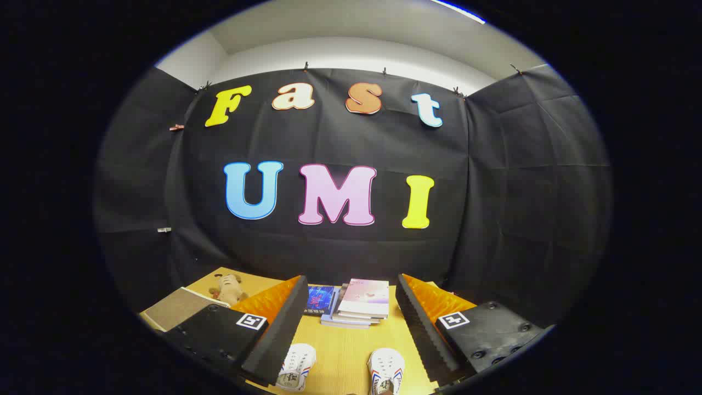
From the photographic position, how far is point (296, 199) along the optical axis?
855 millimetres

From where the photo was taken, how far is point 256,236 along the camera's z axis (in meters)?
0.84

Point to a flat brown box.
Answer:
(178,310)

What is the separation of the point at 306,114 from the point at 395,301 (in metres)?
1.13

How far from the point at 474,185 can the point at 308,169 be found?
99.9 centimetres

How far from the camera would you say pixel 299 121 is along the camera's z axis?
847mm

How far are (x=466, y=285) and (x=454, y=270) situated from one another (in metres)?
0.15

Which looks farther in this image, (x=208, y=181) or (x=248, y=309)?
(x=208, y=181)

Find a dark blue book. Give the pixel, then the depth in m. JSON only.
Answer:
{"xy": [321, 300], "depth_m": 0.544}

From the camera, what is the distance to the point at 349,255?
89.0cm

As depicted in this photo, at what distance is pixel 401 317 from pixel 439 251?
0.58 metres

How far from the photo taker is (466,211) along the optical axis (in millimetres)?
980

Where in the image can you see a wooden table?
[345, 351]

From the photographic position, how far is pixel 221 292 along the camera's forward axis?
47.1 centimetres

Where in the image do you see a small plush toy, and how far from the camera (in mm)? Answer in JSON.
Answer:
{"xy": [231, 288], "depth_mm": 522}

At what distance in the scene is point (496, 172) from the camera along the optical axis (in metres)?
0.84

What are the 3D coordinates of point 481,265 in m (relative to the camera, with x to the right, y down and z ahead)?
(0.770, 0.424, 0.843)

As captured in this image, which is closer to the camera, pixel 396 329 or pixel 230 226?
pixel 396 329

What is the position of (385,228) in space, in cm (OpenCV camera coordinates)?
(15.5, 14.1, 91.2)

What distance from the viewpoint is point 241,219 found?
83.1 centimetres
